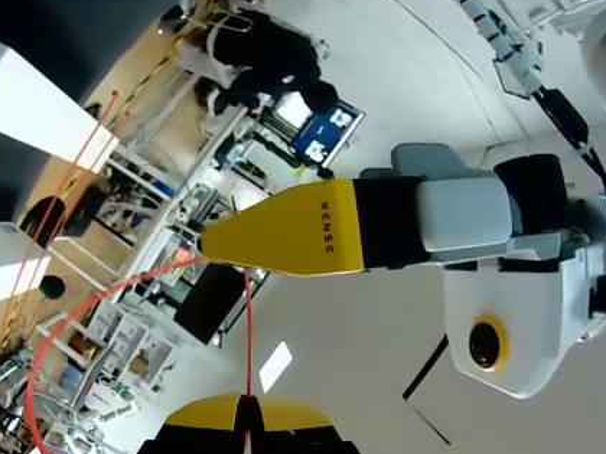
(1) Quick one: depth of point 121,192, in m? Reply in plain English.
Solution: Maybe 2.48 m.
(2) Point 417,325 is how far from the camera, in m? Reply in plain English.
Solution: Approximately 2.14 m.
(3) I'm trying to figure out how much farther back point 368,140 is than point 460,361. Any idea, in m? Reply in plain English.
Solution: Point 368,140 is farther by 4.13 m.
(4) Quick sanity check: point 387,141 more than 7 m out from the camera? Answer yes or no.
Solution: No.
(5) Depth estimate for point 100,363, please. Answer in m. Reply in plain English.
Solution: Maybe 2.32 m.
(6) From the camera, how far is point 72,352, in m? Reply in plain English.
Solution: 2.08 m from the camera.
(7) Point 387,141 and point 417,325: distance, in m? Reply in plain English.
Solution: roughly 2.65 m
